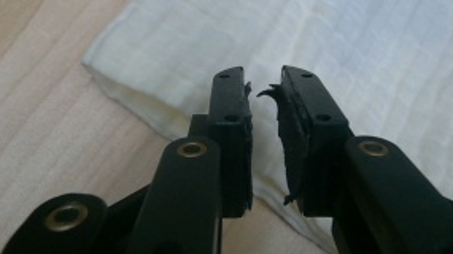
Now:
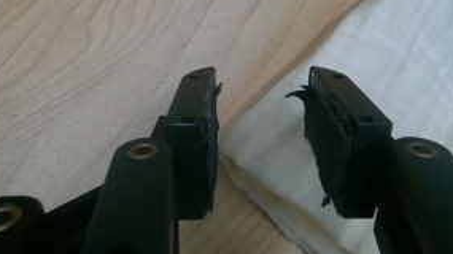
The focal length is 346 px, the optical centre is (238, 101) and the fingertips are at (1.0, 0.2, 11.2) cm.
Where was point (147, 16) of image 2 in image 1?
out of view
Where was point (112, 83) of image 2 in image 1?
out of view
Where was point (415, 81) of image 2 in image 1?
out of view
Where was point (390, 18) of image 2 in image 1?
out of view
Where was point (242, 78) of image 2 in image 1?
[112, 3]
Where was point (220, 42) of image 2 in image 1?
out of view
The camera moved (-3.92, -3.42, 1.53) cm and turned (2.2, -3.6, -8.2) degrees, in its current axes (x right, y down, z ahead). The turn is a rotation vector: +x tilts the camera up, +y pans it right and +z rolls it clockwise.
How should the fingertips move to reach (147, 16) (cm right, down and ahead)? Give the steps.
Match in image 1: out of view, so can't triangulate
Depth ≈ 13.7 cm
Right of the camera = (x - centre x) × depth / focal length = (147 - 238) × 13.7 / 346 = -3.6 cm
Down from the camera = (y - centre y) × depth / focal length = (16 - 101) × 13.7 / 346 = -3.4 cm
Offset = (right, down, depth) - fingertips = (-3.6, -3.4, 13.7) - (1.0, 0.2, 11.2) = (-4.6, -3.6, 2.5) cm
Between the fingers? no
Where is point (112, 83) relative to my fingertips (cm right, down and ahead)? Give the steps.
Match in image 1: out of view, so can't triangulate
Depth ≈ 12.7 cm
Right of the camera = (x - centre x) × depth / focal length = (112 - 238) × 12.7 / 346 = -4.6 cm
Down from the camera = (y - centre y) × depth / focal length = (83 - 101) × 12.7 / 346 = -0.7 cm
Offset = (right, down, depth) - fingertips = (-4.6, -0.7, 12.7) - (1.0, 0.2, 11.2) = (-5.6, -0.9, 1.5) cm
Between the fingers? no
